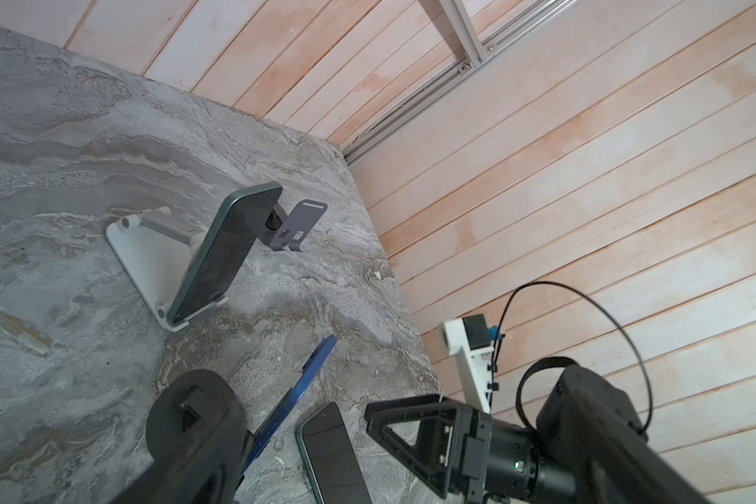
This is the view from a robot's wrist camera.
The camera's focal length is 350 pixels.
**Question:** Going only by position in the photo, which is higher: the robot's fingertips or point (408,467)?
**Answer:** In the photo, the robot's fingertips appear higher than point (408,467).

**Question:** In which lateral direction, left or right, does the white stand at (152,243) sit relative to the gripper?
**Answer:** Left, judging by the image.

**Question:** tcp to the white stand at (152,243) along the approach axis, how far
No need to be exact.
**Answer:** 245 mm or so.

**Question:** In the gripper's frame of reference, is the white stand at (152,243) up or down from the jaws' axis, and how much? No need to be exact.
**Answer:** Move the gripper 98 mm down.

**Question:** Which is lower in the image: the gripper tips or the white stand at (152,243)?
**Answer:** The gripper tips are lower in the image.

